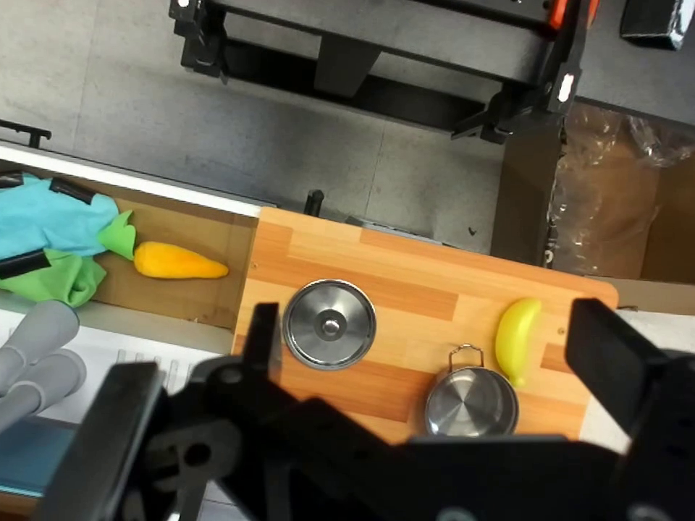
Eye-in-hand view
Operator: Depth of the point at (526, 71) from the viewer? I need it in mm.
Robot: About 429 millimetres from the camera.
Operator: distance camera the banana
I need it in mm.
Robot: That's 583 millimetres.
